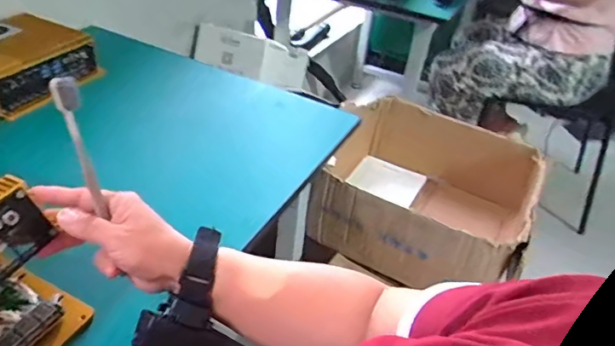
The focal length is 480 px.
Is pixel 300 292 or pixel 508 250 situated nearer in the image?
pixel 300 292

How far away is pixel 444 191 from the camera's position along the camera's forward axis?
101.3 cm

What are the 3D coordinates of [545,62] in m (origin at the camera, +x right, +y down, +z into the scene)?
(0.709, -0.329, 1.418)

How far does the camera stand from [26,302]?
0.43 metres

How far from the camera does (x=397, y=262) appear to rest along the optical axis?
31.17 inches

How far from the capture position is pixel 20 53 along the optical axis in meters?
0.70

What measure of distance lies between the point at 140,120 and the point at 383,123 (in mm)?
484

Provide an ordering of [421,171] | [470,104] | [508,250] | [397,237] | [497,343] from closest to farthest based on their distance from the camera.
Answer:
[497,343] < [508,250] < [397,237] < [421,171] < [470,104]

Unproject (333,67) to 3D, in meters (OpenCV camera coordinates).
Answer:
(0.110, -0.446, 2.018)

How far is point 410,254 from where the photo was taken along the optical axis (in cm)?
76.6

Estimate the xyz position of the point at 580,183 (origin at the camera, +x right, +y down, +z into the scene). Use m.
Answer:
(1.069, 0.042, 1.864)

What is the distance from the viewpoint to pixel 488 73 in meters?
1.50

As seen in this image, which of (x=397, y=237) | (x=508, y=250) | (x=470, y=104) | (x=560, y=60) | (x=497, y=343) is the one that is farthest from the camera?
(x=470, y=104)

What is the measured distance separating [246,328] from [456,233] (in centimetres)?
39.7

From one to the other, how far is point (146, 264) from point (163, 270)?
0.01m

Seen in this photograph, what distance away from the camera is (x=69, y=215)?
388mm

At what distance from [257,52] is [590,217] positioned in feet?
4.24

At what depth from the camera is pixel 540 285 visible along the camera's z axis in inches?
10.56

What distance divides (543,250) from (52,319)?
1613 millimetres

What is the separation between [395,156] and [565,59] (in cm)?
75.7

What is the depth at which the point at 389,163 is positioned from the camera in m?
1.05

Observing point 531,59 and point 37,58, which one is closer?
point 37,58

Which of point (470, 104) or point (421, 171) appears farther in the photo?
point (470, 104)
